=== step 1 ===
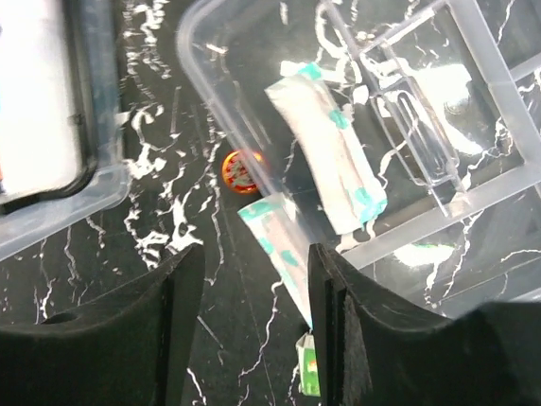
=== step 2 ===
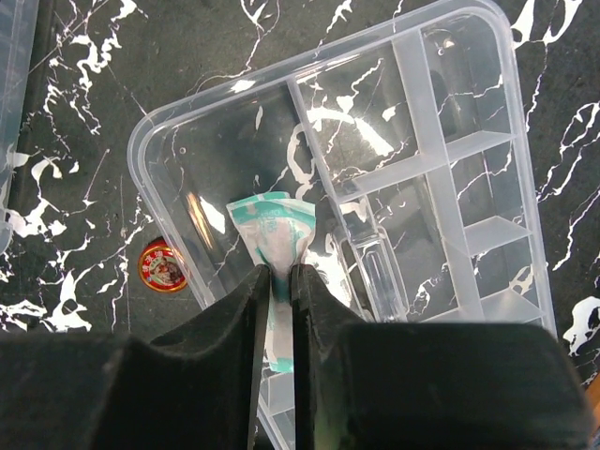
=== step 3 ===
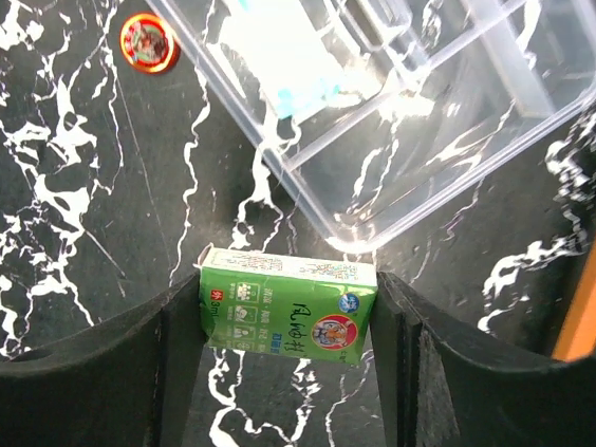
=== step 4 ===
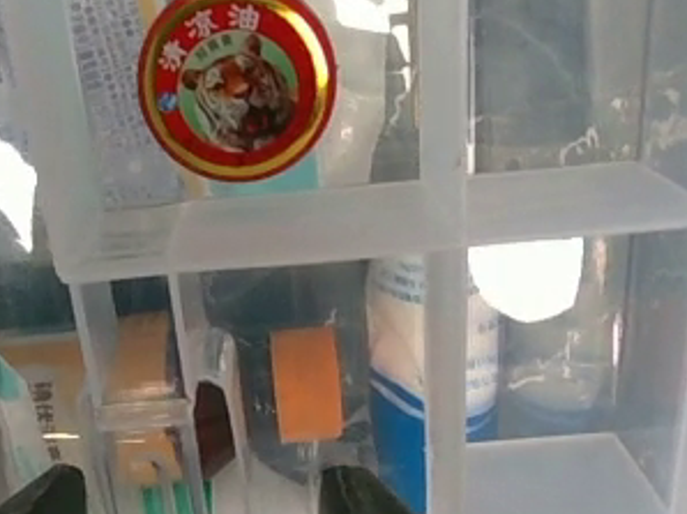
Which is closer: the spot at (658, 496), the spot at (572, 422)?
spot at (658, 496)
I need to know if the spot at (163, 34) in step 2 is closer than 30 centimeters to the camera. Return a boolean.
True
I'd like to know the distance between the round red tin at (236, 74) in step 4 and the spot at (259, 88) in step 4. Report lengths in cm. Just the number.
0.3
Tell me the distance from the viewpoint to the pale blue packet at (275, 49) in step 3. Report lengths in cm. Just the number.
19.4
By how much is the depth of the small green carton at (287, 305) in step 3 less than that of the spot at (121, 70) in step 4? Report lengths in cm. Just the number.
5.0
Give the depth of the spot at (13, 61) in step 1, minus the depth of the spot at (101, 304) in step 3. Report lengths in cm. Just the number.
-6.5
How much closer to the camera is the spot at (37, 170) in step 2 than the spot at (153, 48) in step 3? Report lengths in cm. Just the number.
3.1
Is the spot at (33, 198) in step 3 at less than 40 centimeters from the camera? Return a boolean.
True
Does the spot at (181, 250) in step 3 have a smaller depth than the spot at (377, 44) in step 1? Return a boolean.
False
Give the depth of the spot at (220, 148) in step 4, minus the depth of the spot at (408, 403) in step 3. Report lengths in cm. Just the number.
2.8
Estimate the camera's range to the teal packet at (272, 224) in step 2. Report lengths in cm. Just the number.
14.6
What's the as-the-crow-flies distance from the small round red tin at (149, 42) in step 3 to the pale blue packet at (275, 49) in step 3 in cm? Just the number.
5.7
